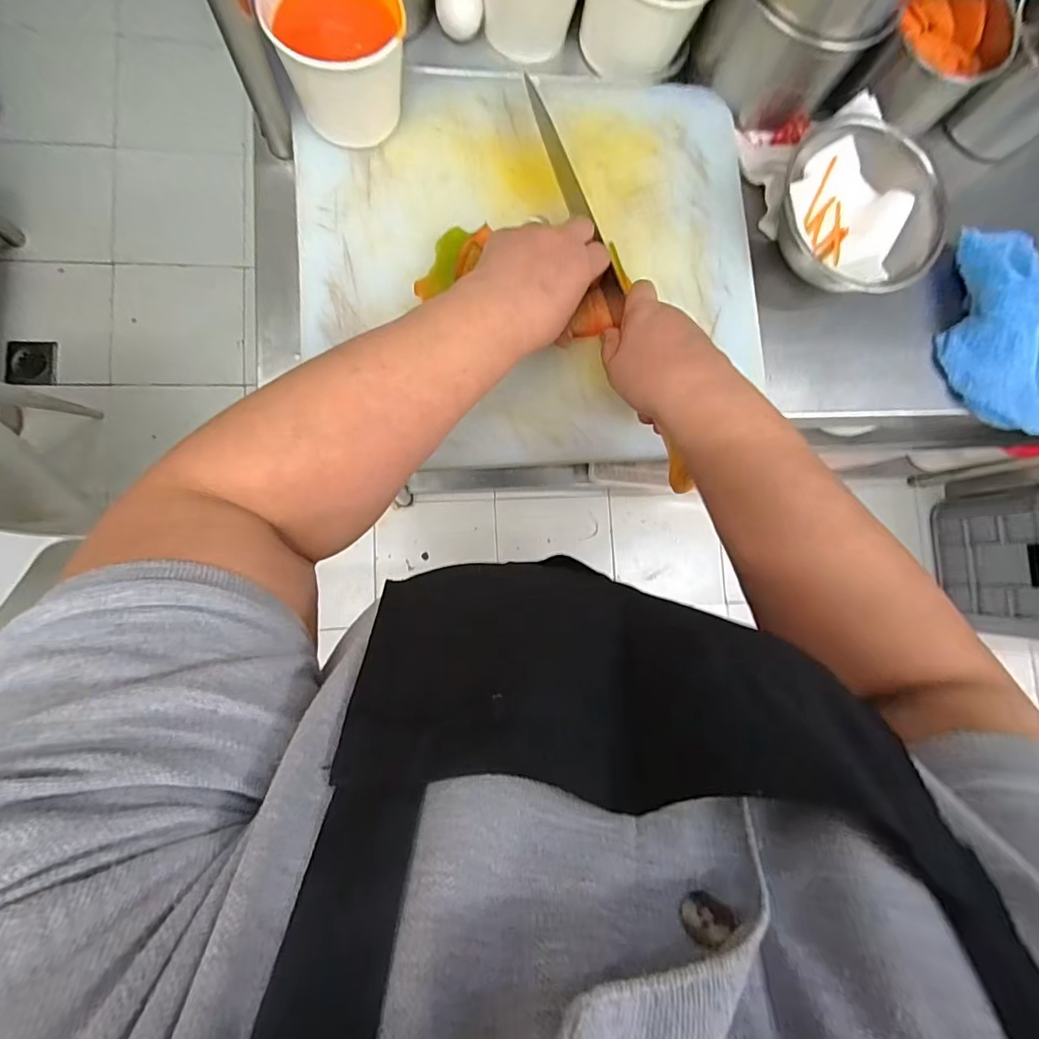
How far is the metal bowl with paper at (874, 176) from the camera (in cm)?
45.4
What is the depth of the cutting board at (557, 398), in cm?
43.1
